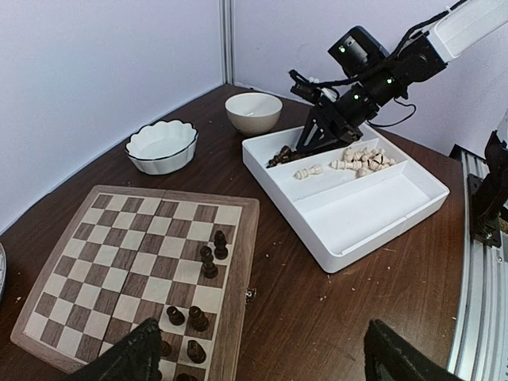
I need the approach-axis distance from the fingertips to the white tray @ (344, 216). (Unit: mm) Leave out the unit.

281

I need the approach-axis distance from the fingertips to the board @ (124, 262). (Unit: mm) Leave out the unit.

174

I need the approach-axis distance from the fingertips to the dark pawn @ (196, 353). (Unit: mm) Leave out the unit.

68

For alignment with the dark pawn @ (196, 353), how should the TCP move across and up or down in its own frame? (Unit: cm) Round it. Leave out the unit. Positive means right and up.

(-6, -12)

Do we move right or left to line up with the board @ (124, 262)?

left

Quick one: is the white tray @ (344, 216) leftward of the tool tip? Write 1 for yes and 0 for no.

0

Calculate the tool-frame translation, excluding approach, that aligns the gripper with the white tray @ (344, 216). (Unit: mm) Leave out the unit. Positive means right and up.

(122, -98)

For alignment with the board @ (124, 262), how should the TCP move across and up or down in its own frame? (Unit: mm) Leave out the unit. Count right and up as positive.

(-174, -109)

